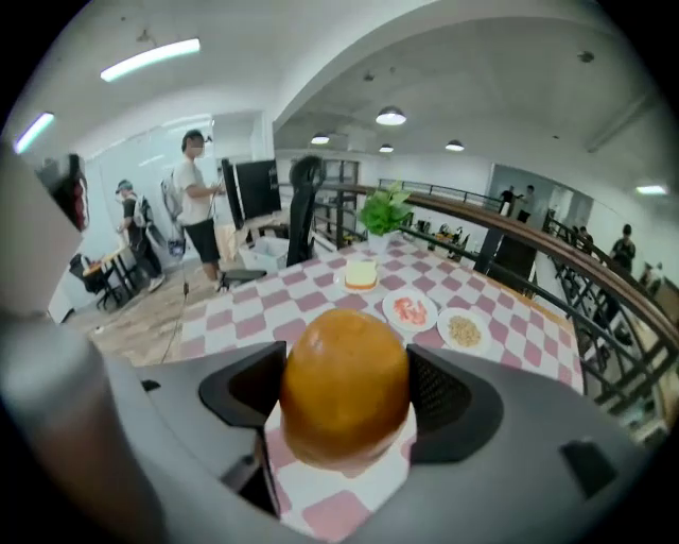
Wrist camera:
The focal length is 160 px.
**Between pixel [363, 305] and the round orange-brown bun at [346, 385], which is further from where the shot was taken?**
pixel [363, 305]

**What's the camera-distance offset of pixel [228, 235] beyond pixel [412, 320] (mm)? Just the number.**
779

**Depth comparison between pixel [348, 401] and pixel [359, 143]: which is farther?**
pixel [359, 143]

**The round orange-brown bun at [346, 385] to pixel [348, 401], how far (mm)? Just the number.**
8

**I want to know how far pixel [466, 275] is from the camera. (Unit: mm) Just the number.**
555

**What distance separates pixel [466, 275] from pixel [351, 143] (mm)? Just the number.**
6010

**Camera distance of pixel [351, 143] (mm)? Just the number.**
4716

